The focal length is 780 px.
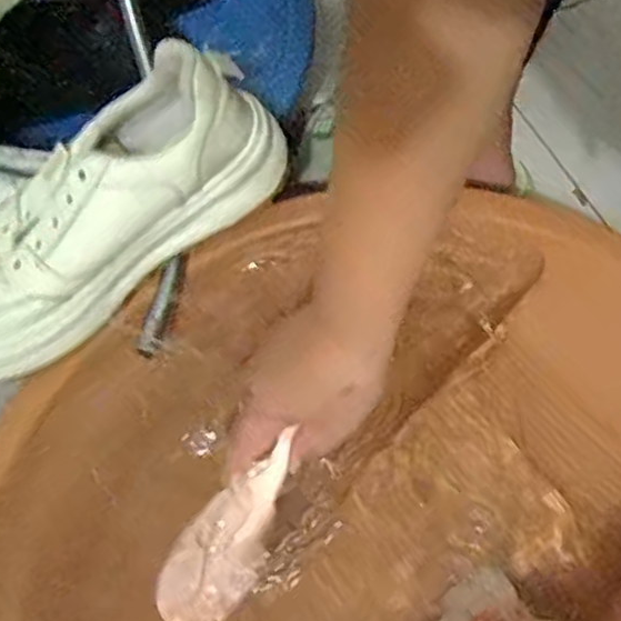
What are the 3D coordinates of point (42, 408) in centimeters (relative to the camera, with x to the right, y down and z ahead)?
(-16.0, 5.7, 48.1)

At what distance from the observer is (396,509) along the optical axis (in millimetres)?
479

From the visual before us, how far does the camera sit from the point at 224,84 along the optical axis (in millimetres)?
435

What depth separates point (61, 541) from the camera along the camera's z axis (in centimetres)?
47.1

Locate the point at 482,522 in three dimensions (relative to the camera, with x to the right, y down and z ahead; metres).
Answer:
(0.100, 0.122, 0.461)

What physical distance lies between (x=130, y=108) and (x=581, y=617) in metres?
0.384

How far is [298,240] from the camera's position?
1.701ft

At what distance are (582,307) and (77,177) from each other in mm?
311

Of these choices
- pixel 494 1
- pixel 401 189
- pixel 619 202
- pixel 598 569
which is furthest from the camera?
pixel 619 202

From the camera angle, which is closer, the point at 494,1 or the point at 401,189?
the point at 494,1

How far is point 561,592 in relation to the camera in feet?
1.435

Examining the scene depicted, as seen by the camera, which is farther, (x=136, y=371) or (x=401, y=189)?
(x=136, y=371)

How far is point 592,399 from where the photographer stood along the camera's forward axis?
465mm

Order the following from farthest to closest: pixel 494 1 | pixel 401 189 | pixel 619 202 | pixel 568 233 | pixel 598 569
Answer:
1. pixel 619 202
2. pixel 568 233
3. pixel 598 569
4. pixel 401 189
5. pixel 494 1

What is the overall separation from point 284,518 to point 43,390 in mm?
165

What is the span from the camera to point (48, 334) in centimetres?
45.8

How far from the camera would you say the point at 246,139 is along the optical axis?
1.501 ft

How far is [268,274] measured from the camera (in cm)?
51.8

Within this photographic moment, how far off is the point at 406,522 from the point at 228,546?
105 millimetres

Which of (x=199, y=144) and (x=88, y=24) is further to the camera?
(x=88, y=24)

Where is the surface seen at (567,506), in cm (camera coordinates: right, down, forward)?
(14.7, 11.1, 45.3)

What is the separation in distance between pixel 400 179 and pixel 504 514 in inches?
8.68

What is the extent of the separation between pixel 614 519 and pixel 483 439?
84 mm
